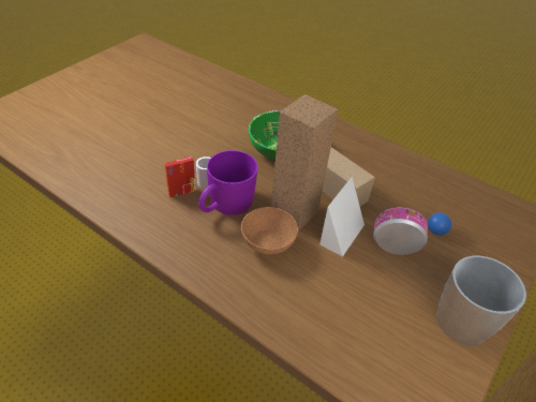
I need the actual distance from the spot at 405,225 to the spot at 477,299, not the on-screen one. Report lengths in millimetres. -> 154 mm
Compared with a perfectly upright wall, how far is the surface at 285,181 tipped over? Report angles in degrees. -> 0 deg
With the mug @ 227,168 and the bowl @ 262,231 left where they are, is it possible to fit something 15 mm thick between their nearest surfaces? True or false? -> true
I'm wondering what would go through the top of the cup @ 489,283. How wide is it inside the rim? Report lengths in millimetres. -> 89 mm
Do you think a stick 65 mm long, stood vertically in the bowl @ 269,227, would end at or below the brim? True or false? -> false
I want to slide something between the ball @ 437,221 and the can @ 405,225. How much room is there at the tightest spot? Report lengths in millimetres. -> 37 mm
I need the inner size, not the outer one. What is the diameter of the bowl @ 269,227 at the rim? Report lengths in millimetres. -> 92 mm
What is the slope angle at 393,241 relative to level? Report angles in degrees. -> 90 deg
